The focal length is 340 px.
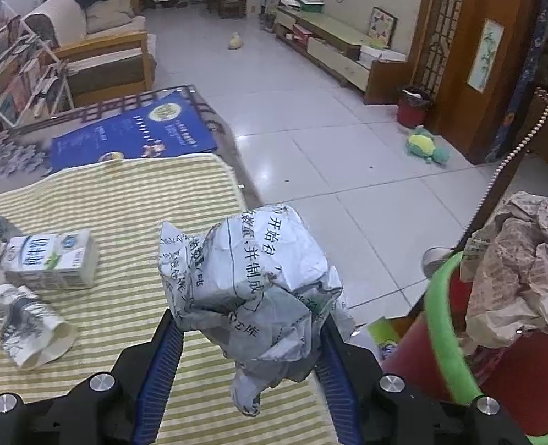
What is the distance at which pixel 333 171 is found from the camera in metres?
1.732

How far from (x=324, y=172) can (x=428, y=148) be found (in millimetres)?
741

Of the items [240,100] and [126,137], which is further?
[240,100]

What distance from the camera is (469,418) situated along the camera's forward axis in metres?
0.062

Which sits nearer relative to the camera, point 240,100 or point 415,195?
point 415,195

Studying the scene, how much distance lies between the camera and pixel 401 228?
4.899ft

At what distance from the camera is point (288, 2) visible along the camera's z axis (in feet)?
10.204

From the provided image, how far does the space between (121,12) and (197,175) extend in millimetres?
3084

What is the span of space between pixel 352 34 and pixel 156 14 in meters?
3.489

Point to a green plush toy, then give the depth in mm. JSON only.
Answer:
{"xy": [426, 146], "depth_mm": 1896}

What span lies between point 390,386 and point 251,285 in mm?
45

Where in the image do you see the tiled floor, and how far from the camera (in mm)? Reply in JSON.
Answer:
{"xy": [302, 152], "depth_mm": 1834}

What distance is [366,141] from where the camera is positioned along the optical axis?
198.4cm

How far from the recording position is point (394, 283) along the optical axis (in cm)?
127.5

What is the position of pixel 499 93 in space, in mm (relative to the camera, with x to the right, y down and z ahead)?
(1416, -811, 1657)

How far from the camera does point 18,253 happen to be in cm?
28.7

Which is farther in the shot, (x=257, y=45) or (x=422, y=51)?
(x=257, y=45)

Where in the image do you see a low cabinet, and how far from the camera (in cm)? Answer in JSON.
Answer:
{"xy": [335, 50], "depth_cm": 252.5}

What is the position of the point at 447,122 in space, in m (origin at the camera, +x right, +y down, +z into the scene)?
(1.224, -0.707, 2.090)

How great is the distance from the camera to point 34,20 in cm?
127.8
